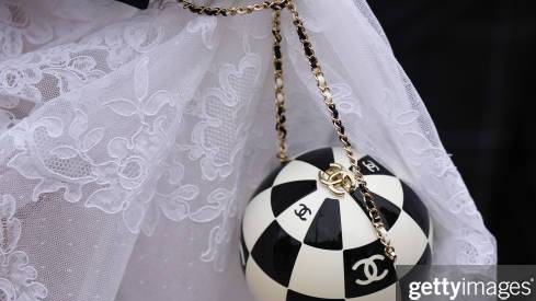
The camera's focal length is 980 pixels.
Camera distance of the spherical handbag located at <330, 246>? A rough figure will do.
72 cm
